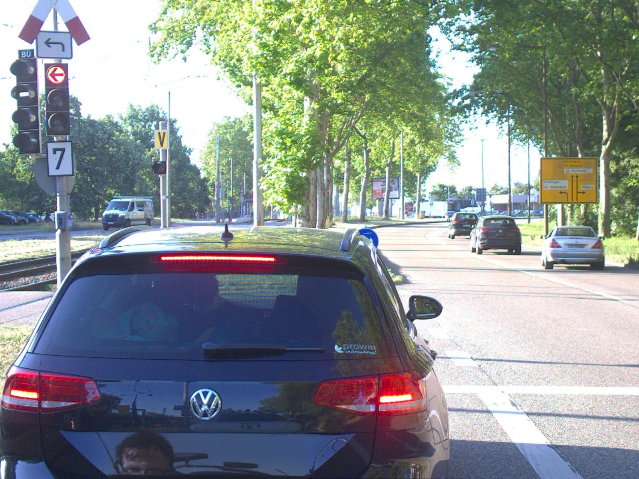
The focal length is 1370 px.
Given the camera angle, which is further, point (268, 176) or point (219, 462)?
point (268, 176)

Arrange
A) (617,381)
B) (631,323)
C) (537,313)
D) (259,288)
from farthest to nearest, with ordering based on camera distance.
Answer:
(537,313) > (631,323) > (617,381) > (259,288)

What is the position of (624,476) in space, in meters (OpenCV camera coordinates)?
(1.81, 1.39, 8.09)

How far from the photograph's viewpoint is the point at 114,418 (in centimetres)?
484

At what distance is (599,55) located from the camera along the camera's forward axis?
7565 cm

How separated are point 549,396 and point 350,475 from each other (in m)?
7.02

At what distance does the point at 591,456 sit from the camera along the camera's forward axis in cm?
867

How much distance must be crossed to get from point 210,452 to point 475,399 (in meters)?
6.70

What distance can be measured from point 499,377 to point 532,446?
3.67 m

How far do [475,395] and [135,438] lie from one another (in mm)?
7133

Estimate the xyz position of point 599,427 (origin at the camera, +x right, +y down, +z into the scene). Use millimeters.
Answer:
(2013, 1341, 9801)

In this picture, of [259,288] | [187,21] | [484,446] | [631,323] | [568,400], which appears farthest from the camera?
[187,21]

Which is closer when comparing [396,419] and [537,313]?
[396,419]

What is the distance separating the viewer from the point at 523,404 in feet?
36.0

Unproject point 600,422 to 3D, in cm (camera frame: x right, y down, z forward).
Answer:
(209, 135, 1015)

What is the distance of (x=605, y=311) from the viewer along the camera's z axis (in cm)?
2214

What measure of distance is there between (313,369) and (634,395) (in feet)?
24.4

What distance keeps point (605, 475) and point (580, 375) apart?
4.99 m

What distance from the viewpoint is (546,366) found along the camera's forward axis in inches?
541

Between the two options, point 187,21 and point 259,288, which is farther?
point 187,21

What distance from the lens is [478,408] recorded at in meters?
10.7

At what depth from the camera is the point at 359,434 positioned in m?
4.66

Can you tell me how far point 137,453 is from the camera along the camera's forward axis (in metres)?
4.62
